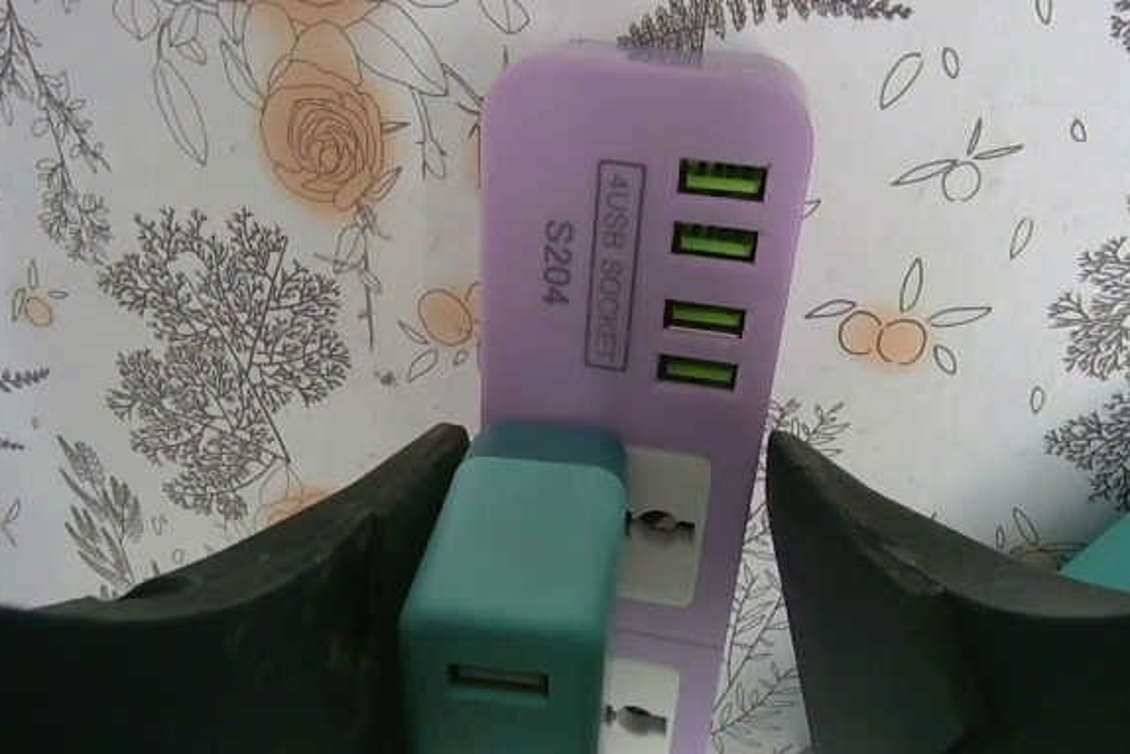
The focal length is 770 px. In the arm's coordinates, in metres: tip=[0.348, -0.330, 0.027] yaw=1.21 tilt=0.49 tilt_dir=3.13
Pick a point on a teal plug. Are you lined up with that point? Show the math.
Teal plug: pixel (518, 642)
Going straight down, the gripper lands at: (615, 445)
Gap right in the image ≈ 0.000 m
Gap up in the image ≈ 0.009 m, ignoring height (the point only appears below the landing spot because of the viewpoint)
Image right, in the arm's axes = (cos(yaw), sin(yaw)) = (cos(1.21), sin(1.21)) = (0.353, 0.936)
Image up, in the arm's axes = (-sin(yaw), cos(yaw)) = (-0.936, 0.353)
Move = gap right · image right + gap up · image up = 0.000 · (0.353, 0.936) + 0.009 · (-0.936, 0.353) = (-0.008, 0.003) m
New position = tip + move = (0.348, -0.330) + (-0.008, 0.003) = (0.340, -0.327) m
Length of the move = √((-0.008)² + 0.003²) = 0.009 m
Lined up (within 0.02 m)? 0.009 < 0.02, so yes
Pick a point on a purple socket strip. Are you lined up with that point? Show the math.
Purple socket strip: pixel (636, 229)
Going straight down, the gripper lands at: (615, 445)
Gap right in the image ≈ 0.007 m
Gap up in the image ≈ 0.046 m
Image right, in the arm's axes = (cos(yaw), sin(yaw)) = (cos(1.21), sin(1.21)) = (0.353, 0.936)
Image up, in the arm's axes = (-sin(yaw), cos(yaw)) = (-0.936, 0.353)
Move = gap right · image right + gap up · image up = 0.007 · (0.353, 0.936) + 0.046 · (-0.936, 0.353) = (-0.041, 0.023) m
New position = tip + move = (0.348, -0.330) + (-0.041, 0.023) = (0.307, -0.307) m
Length of the move = √((-0.041)² + 0.023²) = 0.047 m
Lined up (within 0.02 m)? 0.047 ≥ 0.02, so no
